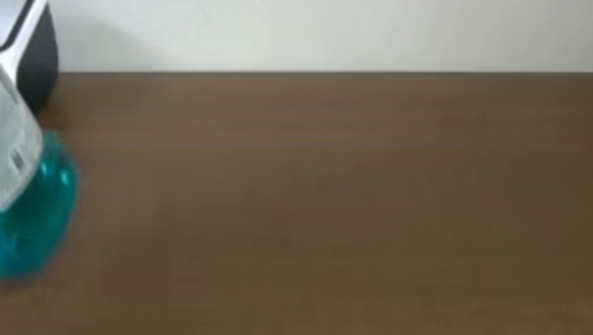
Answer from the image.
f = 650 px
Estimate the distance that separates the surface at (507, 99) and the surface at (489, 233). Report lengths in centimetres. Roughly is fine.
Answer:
Approx. 21 centimetres.
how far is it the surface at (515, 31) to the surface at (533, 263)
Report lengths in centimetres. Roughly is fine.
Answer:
Approx. 31 centimetres.
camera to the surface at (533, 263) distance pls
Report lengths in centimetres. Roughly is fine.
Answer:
Approx. 38 centimetres.
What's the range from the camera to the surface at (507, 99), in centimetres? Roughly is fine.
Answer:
Approx. 57 centimetres.
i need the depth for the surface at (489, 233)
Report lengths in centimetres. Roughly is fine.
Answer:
Approx. 40 centimetres.
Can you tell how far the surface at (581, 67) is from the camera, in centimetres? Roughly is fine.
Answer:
Approx. 63 centimetres.
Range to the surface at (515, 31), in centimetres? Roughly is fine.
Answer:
Approx. 61 centimetres.
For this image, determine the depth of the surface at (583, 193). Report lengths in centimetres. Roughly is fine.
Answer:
Approx. 44 centimetres.
